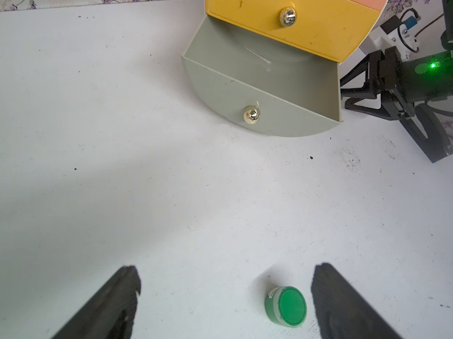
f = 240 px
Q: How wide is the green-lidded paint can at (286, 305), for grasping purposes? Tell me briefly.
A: Roughly 4.3 cm.
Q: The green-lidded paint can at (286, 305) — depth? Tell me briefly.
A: The camera is 24.5 cm from the green-lidded paint can at (286, 305).
